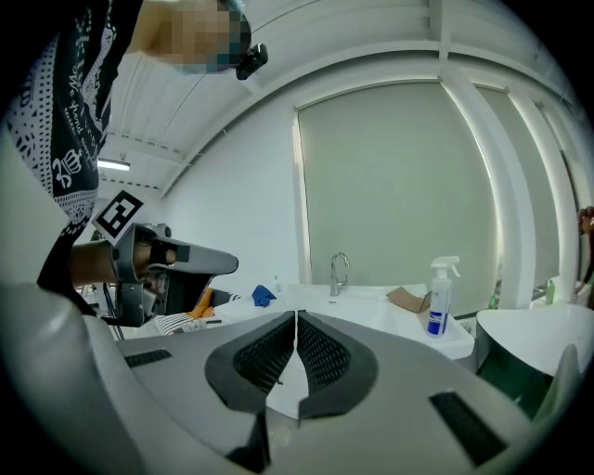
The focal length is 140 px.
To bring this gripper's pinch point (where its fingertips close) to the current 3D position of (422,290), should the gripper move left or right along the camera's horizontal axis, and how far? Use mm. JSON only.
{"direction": "right", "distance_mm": 678}

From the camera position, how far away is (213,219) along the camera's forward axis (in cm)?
155.0

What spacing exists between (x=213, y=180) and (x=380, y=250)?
2067mm

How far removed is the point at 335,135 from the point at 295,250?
105.9cm

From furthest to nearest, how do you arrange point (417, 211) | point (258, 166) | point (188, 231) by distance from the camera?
point (188, 231) > point (258, 166) > point (417, 211)

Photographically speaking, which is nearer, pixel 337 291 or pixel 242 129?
pixel 337 291

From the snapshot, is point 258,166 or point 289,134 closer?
point 289,134

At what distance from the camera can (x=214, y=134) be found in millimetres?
1572

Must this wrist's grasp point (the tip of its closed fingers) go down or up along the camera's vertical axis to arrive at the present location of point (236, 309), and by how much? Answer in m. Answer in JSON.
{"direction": "down", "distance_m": 0.303}

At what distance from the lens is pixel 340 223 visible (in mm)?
1016

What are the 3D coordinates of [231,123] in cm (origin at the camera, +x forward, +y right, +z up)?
(150.2, -92.5, 168.6)

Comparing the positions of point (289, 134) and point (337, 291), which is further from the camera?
point (289, 134)

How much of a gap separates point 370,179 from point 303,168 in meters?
0.59

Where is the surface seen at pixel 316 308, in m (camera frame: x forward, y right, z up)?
(0.736, 0.108, -0.372)

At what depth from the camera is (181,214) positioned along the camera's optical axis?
2.18 m

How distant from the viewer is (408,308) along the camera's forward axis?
482 millimetres

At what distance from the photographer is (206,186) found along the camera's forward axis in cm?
171.8

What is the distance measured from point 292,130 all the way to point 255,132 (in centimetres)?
49.1

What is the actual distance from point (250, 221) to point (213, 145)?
1.71 m

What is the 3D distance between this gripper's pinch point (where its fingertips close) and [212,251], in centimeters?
12.0

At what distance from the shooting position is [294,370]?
1.425 ft

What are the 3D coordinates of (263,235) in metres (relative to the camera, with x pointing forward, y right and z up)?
(1.149, -0.285, 0.063)

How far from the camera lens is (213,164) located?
1.66 m

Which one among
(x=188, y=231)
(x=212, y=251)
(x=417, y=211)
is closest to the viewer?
(x=212, y=251)

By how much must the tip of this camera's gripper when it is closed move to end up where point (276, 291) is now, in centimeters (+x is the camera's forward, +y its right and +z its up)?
(83.0, -13.9, -29.2)

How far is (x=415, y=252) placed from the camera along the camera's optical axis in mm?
769

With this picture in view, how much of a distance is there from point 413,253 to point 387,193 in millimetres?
456
